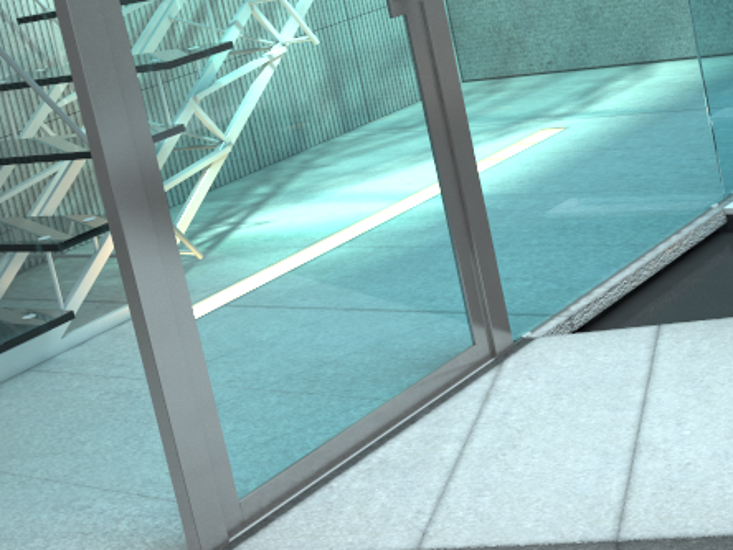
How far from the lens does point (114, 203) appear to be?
2.02 m

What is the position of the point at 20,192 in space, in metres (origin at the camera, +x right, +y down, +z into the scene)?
(-1.04, -0.24, 4.32)

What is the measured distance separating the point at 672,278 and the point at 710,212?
295 millimetres

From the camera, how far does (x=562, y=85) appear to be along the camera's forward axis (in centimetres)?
295

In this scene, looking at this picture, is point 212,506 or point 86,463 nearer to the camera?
point 212,506

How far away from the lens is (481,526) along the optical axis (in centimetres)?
211

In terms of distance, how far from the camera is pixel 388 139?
2.52 meters

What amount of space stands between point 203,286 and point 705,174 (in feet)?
5.35

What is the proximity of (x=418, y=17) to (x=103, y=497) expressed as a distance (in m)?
0.99

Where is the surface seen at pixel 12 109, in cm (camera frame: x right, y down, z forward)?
(-106, -49, 430)

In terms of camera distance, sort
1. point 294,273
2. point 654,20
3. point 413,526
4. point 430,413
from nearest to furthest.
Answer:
point 413,526 → point 294,273 → point 430,413 → point 654,20

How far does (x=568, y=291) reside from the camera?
9.72 feet

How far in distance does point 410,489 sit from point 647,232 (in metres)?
1.16

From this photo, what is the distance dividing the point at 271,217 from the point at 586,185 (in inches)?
37.2

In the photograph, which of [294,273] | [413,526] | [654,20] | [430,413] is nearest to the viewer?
[413,526]

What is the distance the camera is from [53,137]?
151 inches

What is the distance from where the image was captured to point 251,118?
2251 millimetres

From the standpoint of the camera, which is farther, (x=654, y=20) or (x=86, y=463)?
(x=654, y=20)

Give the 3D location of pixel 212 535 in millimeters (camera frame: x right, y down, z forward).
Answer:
(-228, 381, 2174)

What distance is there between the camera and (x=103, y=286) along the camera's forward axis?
3936 millimetres

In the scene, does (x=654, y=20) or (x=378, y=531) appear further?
(x=654, y=20)

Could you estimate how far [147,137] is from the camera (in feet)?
6.81

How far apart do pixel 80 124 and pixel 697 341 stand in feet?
7.99
